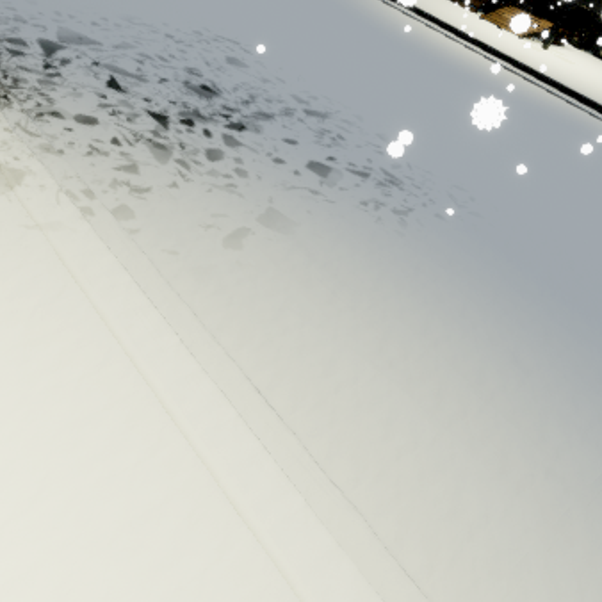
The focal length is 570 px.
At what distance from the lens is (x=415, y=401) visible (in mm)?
4399

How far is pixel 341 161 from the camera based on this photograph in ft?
24.8

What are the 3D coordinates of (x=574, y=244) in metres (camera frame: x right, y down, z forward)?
(3.72, -0.76, 7.93)

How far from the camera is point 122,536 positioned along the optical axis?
2.60 m

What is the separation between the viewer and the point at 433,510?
3.66m

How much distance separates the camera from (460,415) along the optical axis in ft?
14.5

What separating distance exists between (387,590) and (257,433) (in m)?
1.14

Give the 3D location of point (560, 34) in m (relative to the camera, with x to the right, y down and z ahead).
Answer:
(9.85, -10.16, 22.24)

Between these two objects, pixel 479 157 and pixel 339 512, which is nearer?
pixel 339 512

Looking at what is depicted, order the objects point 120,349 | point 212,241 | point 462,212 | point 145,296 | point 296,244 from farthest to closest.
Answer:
point 462,212
point 296,244
point 212,241
point 145,296
point 120,349

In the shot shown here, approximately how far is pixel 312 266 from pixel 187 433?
2.58 m

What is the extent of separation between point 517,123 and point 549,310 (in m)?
7.29

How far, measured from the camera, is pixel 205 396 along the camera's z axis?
3.35 metres

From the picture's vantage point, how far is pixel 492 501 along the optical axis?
3.87 m

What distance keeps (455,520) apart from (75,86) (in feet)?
20.3

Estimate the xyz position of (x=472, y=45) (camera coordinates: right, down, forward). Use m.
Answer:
(5.19, -7.76, 17.60)

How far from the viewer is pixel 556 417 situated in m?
4.82

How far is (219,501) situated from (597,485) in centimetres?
303

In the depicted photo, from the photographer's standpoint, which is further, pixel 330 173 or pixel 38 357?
pixel 330 173

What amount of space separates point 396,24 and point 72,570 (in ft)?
57.1

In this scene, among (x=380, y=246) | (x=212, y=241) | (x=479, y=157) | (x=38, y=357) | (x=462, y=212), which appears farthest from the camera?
(x=479, y=157)

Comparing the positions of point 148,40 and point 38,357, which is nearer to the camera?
point 38,357

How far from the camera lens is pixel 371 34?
14429mm
